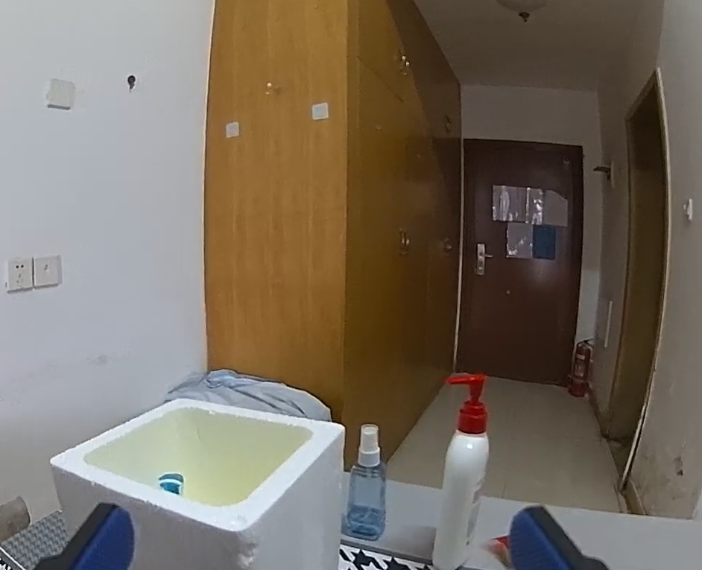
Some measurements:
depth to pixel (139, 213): 1.40 m.
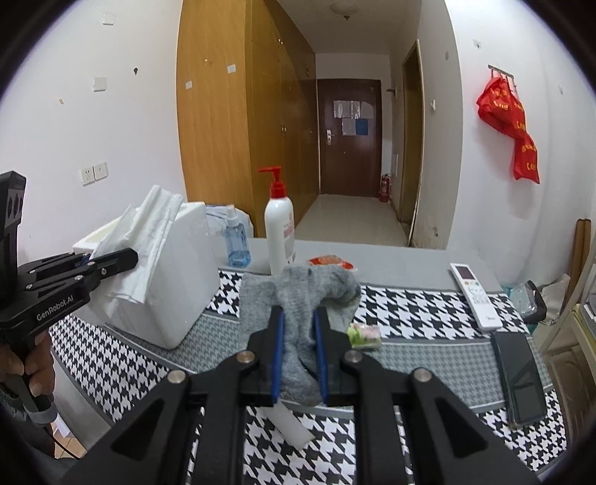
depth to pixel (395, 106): 2.62 m.
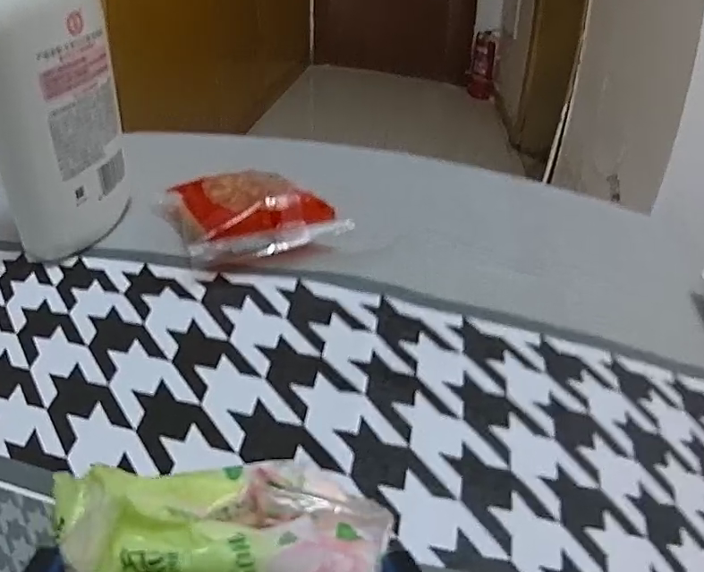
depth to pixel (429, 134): 2.61 m.
